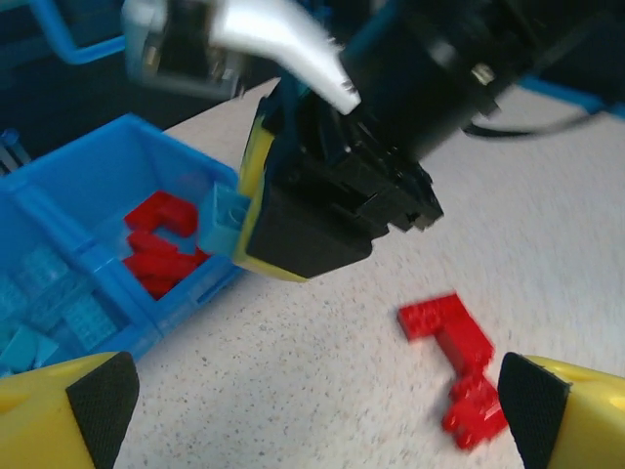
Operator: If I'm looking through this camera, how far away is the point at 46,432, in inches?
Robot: 2.5 inches
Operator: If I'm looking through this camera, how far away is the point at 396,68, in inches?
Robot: 5.0 inches
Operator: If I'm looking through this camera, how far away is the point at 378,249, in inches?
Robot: 17.9 inches
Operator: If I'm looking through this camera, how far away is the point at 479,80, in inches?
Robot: 4.9 inches
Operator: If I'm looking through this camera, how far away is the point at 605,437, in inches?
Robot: 2.4 inches
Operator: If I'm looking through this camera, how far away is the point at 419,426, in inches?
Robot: 12.7 inches
